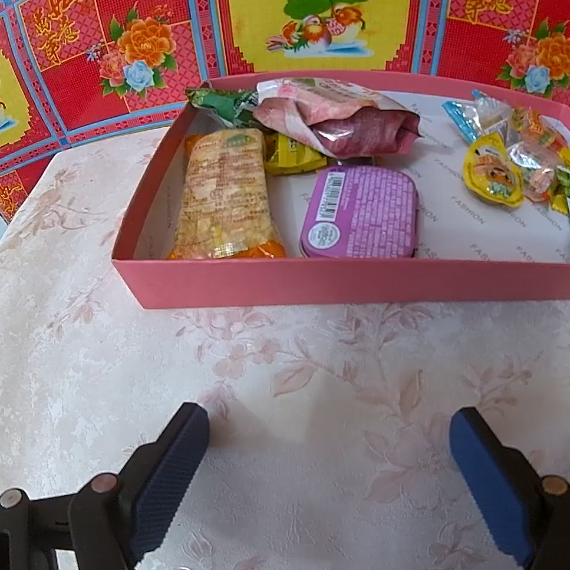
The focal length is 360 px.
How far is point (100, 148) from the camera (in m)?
0.21
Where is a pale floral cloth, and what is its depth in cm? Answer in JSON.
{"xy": [328, 542], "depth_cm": 9.8}
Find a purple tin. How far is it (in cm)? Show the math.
Pixel: (363, 208)
Edge pixels: (307, 211), (417, 211)
Size in pixels = 417 - 307 = 110 px
Real size ≈ 4.7 cm
Depth = focal length * real size / size in pixels = 360 * 4.7 / 110 = 15.4 cm
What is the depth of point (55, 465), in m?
0.10
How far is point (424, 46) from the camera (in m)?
0.19
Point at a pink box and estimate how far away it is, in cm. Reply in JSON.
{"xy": [160, 283], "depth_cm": 12.7}
